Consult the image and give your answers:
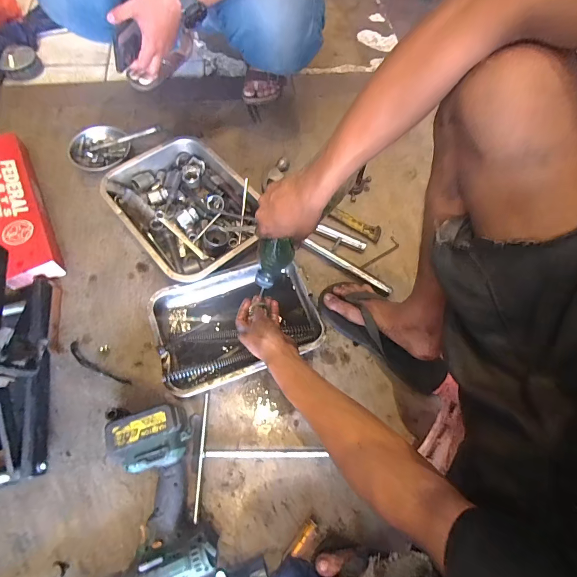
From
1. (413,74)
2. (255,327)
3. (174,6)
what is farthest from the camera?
(174,6)

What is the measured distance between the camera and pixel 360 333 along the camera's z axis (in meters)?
0.66

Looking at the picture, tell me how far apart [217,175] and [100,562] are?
0.77m

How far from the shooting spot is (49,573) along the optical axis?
48.6cm

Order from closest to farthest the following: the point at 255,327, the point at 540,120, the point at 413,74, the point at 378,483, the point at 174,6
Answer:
the point at 540,120, the point at 413,74, the point at 378,483, the point at 255,327, the point at 174,6

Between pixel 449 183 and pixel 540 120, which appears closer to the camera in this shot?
pixel 540 120

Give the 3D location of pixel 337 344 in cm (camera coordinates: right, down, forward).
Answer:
(9.8, 11.3, 66.4)

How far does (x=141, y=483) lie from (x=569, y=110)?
0.71 meters

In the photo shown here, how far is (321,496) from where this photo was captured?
0.56m

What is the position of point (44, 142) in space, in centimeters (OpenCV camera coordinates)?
(-66.2, -39.6, 90.2)

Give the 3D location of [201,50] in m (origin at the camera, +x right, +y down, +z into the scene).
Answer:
(-0.299, -0.822, 1.146)

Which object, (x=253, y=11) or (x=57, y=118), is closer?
(x=253, y=11)

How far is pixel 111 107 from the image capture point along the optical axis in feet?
3.19

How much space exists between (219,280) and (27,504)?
475 mm

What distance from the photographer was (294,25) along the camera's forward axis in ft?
2.19

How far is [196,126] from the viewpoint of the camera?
0.95 metres

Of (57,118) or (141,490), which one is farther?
(57,118)

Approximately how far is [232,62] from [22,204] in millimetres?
772

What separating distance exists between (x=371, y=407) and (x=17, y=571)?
23.70 inches

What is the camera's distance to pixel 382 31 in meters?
1.22

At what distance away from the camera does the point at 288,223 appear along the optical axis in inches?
16.86

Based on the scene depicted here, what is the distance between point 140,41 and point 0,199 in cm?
46.4

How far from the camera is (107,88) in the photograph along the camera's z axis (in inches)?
39.52
